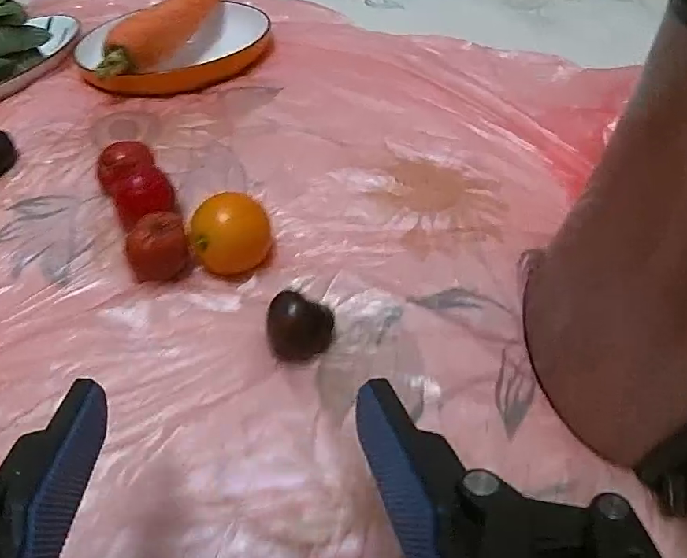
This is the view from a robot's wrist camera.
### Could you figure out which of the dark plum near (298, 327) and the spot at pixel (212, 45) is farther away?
The spot at pixel (212, 45)

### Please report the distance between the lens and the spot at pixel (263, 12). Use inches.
16.2 in

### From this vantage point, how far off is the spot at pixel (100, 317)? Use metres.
0.193 m

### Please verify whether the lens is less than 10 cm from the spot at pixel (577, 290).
No

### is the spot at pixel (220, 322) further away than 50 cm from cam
No

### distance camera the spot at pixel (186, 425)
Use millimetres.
166 mm

